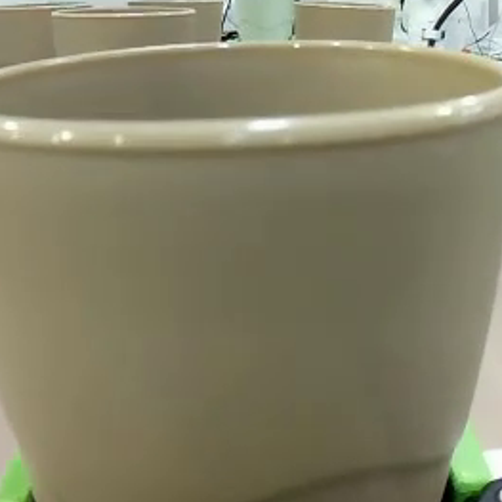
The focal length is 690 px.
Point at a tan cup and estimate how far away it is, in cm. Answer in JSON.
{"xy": [319, 21], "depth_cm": 54.2}
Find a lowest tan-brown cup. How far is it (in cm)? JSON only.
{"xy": [214, 237], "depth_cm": 5.8}
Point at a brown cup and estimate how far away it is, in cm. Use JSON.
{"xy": [86, 31], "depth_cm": 45.1}
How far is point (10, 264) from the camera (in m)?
0.067
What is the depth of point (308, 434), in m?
0.066
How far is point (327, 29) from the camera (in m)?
0.541
